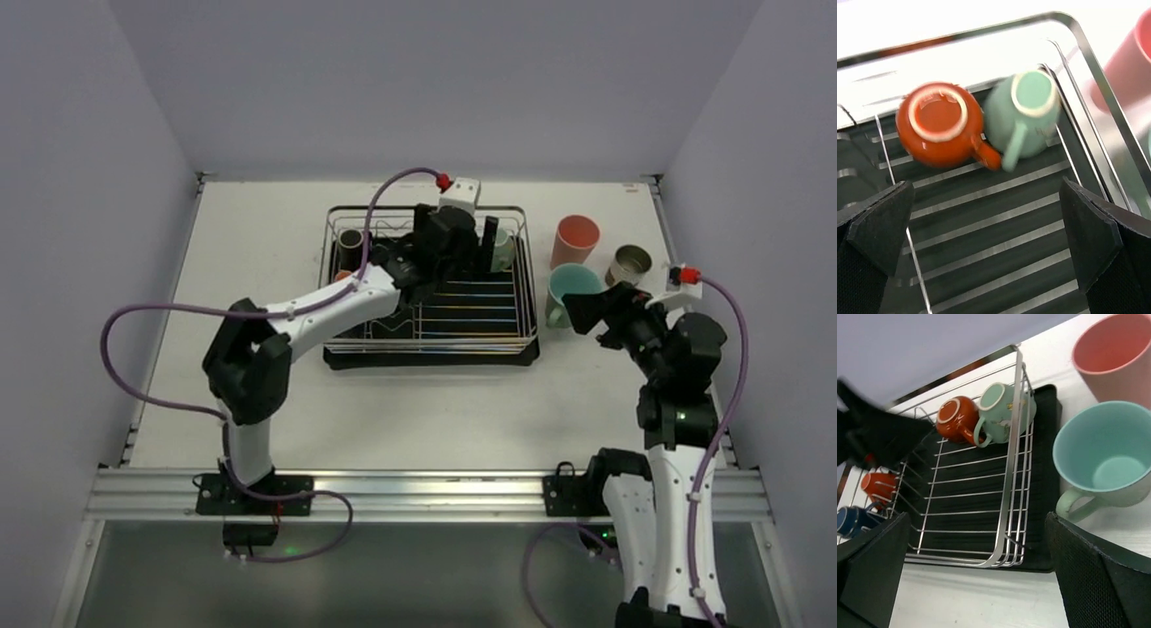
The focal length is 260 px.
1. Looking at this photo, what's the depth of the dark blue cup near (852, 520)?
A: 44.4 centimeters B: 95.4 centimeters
A
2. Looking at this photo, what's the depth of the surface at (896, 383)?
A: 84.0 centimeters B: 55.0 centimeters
A
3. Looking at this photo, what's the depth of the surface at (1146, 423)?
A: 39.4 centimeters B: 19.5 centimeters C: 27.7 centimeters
C
